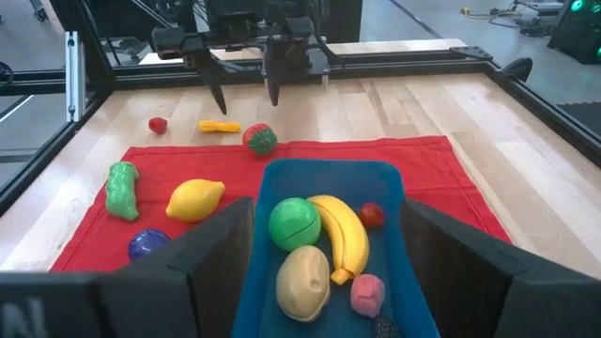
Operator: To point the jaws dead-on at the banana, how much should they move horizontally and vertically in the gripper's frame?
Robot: 2.7 cm to the right, 8.9 cm down
